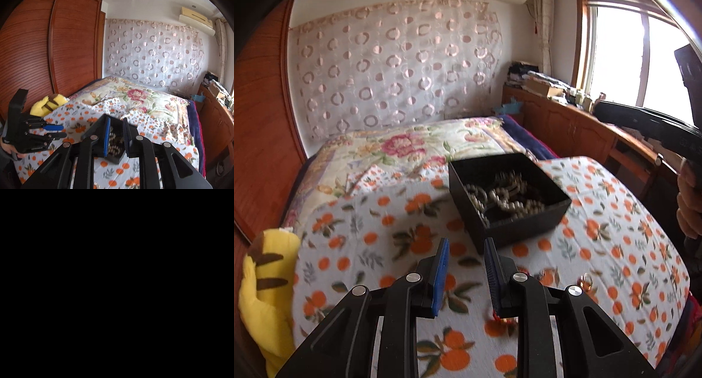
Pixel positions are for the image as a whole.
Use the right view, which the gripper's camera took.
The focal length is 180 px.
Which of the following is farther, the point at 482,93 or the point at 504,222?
the point at 482,93

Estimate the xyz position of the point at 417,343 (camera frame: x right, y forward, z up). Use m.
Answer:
(-0.048, 0.121, -0.148)

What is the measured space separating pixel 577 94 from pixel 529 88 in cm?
53.5

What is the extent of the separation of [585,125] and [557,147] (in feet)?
1.264

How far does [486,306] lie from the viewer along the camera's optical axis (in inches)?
6.21

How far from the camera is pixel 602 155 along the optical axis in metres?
1.101

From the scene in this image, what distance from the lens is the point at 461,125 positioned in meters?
1.259

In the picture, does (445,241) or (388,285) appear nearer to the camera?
(445,241)

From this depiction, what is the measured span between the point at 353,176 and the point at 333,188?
0.419ft

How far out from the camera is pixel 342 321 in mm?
44

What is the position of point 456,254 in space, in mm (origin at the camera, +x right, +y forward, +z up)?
(-14, 206, -78)

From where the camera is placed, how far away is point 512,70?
1837 millimetres

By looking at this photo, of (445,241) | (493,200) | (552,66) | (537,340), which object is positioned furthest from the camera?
(552,66)

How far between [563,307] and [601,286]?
18.5 cm

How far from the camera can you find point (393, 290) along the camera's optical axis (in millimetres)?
66

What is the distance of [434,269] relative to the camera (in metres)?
0.085

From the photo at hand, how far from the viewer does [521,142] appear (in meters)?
1.139

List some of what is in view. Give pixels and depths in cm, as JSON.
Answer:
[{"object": "bedspread", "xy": [397, 222], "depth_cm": 23.9}]
